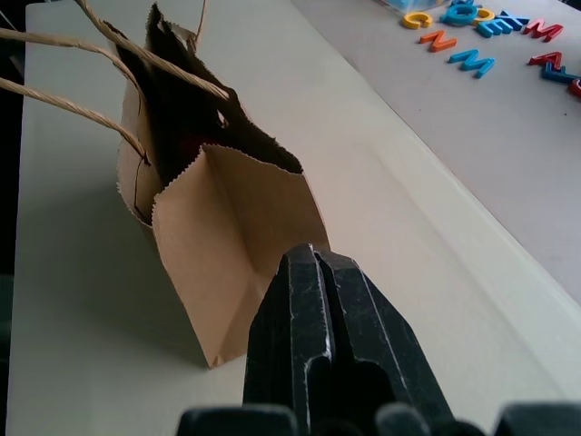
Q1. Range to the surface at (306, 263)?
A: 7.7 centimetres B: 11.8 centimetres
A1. A

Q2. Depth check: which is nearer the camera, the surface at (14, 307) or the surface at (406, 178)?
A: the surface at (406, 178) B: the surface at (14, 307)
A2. B

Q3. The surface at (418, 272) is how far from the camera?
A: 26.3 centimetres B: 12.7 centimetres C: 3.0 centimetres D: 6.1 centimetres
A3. A

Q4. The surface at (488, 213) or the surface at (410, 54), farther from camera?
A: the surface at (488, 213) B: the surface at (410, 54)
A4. B

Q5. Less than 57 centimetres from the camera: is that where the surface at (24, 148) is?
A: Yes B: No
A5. A

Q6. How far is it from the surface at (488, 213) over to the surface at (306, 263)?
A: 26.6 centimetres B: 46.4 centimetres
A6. A

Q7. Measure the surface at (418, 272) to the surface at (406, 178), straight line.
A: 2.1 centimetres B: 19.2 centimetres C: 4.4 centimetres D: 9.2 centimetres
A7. D

